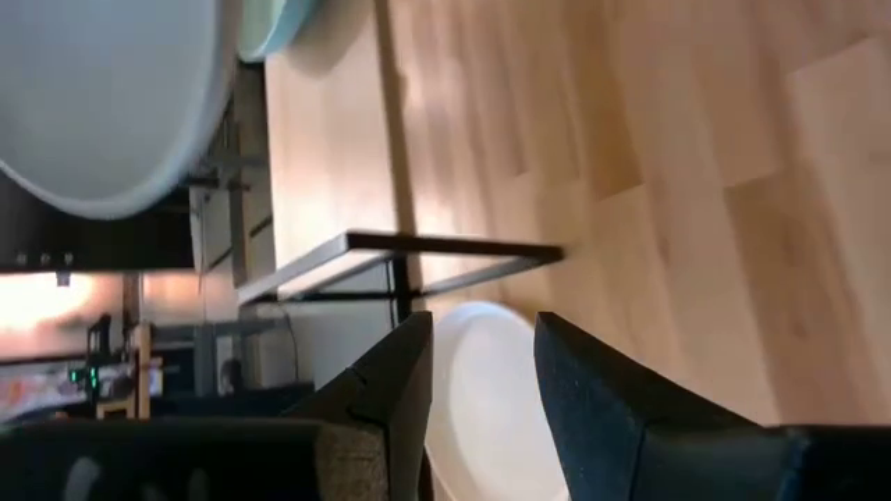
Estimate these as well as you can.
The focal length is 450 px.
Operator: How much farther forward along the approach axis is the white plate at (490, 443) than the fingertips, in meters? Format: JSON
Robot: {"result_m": 0.222}
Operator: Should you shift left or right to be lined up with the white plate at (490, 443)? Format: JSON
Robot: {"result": "right"}
